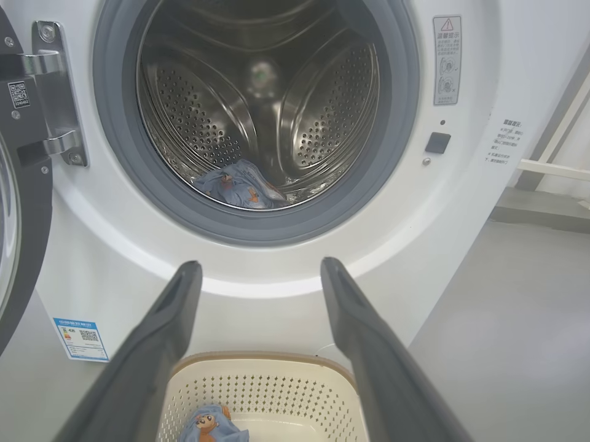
the steel drum located at column 257, row 99 camera distance: 0.608 meters
range to point column 443, row 226: 0.375 meters
point column 45, row 277 z-depth: 0.361 meters
point column 530, row 176 camera range: 1.481 meters
